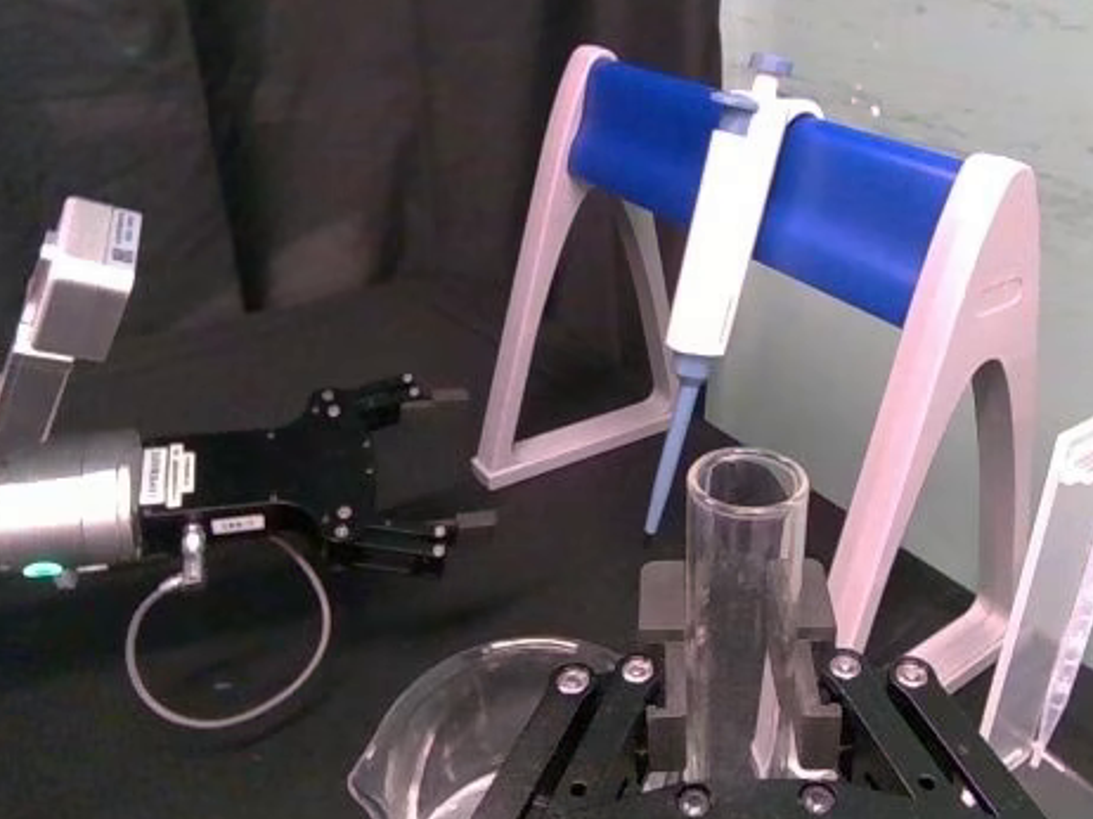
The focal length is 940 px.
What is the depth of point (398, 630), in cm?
49.8
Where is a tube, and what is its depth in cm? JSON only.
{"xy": [748, 493], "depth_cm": 14.4}
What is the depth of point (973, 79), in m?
0.78
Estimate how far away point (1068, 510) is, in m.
0.34
